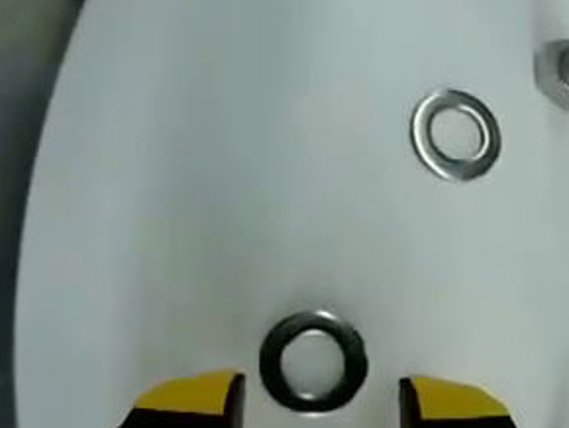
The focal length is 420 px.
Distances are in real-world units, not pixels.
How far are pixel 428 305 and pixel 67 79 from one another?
17.4 cm

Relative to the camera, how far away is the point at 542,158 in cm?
14.0

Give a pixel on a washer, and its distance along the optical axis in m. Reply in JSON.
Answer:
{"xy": [310, 362], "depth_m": 0.132}

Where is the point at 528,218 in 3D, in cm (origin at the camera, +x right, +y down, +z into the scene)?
(9.0, 0.3, 13.6)

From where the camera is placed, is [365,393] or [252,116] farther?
[252,116]

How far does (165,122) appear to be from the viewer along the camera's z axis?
15.3 cm

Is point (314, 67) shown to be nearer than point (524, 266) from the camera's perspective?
No

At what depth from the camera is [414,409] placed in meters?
0.084

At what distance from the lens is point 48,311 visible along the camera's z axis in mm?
142

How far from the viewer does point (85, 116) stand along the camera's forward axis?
15.7 cm

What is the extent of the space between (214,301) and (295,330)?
0.029 metres

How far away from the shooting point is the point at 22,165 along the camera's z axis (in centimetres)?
17.0

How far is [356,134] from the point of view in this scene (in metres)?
0.146

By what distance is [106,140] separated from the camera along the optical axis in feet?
0.503

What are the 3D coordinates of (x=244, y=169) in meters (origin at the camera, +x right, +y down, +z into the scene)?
(-0.014, -0.016, 0.147)

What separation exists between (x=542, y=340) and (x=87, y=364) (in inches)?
6.63

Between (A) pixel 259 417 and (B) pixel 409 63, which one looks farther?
(B) pixel 409 63

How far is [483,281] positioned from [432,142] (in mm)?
53
